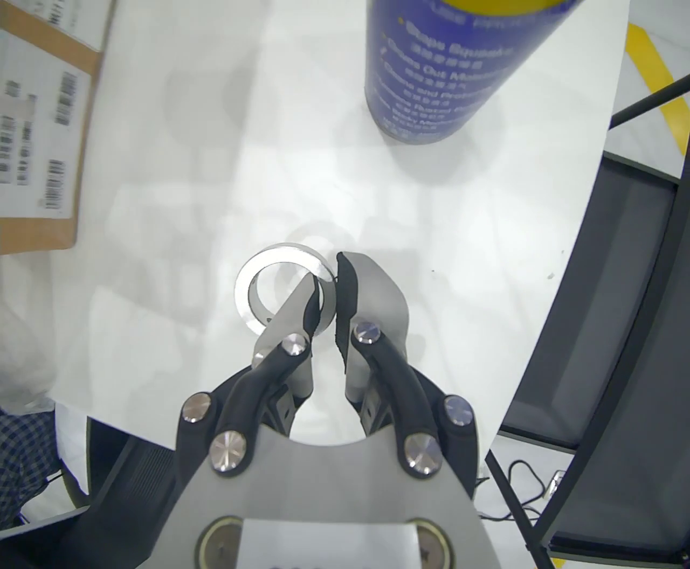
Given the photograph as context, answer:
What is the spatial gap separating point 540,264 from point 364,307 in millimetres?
123

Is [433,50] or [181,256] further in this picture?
[181,256]

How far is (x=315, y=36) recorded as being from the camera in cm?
14.1

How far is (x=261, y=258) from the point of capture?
0.151 metres

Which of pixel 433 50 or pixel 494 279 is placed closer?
pixel 433 50

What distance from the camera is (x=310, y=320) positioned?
0.108 metres

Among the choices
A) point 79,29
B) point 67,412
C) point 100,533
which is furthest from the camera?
point 67,412

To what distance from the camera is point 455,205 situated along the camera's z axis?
14.7 cm

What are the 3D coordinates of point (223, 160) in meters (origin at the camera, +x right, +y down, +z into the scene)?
(-0.070, -0.073, 0.162)

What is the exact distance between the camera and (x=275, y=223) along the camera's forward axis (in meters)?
0.164

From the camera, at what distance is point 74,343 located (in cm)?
20.7

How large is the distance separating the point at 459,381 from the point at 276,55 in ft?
0.764

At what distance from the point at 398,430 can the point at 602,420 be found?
506 mm

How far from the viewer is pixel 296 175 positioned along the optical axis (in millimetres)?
157

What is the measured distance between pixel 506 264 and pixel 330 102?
14.1cm

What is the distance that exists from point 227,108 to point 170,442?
0.261 meters

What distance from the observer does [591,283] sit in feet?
2.017

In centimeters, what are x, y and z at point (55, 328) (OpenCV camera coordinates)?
(-23.9, 4.7, 20.7)

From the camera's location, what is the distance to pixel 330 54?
0.142 m

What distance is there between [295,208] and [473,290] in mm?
120

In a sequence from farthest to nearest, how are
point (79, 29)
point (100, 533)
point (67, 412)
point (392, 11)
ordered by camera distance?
1. point (67, 412)
2. point (100, 533)
3. point (79, 29)
4. point (392, 11)

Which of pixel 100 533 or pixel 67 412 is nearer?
pixel 100 533

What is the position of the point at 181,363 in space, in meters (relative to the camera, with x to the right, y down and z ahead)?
(-0.116, 0.068, 0.194)
